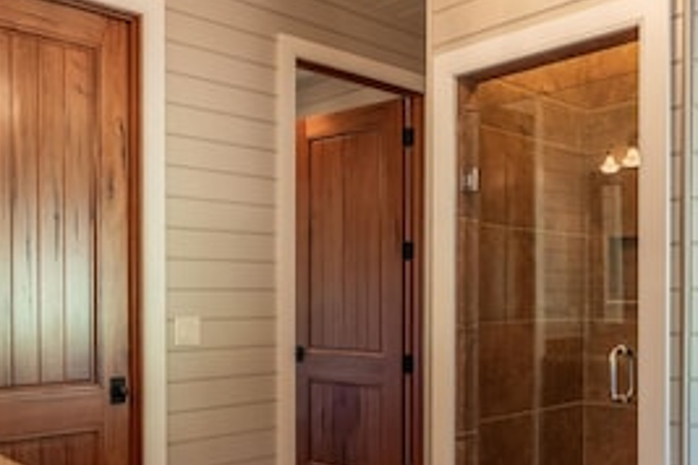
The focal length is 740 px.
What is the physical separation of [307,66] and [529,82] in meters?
1.10

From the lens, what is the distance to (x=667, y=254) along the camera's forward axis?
2029mm

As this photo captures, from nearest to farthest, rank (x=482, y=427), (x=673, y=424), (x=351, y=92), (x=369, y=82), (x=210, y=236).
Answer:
1. (x=673, y=424)
2. (x=482, y=427)
3. (x=210, y=236)
4. (x=369, y=82)
5. (x=351, y=92)

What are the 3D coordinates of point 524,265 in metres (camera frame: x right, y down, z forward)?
(0.73, 0.14, 2.99)

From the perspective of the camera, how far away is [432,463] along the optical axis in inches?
100

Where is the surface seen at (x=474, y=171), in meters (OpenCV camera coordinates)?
(0.46, -0.21, 2.70)

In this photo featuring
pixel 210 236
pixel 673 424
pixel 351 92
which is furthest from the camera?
pixel 351 92

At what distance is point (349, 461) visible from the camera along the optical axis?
4.31 metres

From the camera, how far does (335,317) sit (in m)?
4.43

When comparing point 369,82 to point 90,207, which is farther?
point 369,82

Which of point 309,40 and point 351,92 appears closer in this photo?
point 309,40

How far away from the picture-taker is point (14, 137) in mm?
2734

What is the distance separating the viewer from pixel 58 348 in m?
2.77

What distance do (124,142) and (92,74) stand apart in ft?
0.87

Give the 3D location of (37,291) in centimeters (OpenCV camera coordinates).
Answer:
(-111, 23, 274)

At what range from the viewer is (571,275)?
3212 millimetres

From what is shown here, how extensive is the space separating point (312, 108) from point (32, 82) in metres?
2.27

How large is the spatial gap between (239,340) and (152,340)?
41 cm

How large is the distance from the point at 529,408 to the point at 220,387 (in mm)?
1306

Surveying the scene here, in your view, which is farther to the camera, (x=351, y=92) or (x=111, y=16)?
(x=351, y=92)

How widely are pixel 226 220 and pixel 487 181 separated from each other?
3.72 feet

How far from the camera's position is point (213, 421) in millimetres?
3096

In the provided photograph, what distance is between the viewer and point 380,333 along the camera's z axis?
4.18 meters
